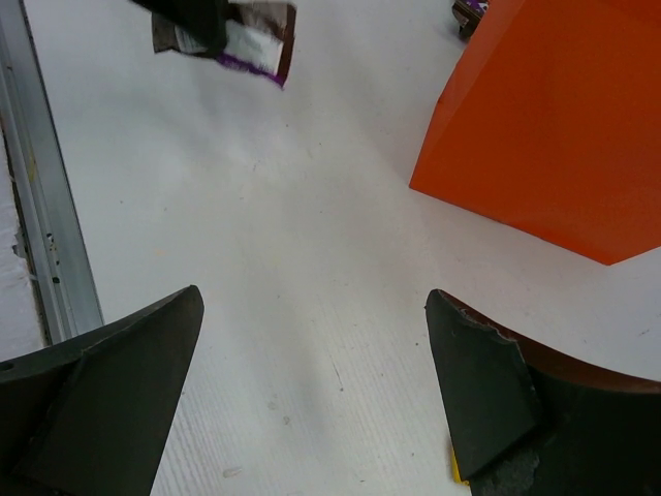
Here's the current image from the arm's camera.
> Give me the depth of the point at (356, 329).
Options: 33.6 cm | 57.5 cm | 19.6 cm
33.6 cm
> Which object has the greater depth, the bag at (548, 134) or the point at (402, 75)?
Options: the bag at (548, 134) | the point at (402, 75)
the point at (402, 75)
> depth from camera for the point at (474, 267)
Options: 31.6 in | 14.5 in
14.5 in
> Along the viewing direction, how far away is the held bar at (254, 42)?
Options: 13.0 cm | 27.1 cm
27.1 cm
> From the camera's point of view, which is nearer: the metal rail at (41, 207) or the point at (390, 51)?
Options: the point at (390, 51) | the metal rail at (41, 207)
the metal rail at (41, 207)
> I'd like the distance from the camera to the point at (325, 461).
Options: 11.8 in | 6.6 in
11.8 in
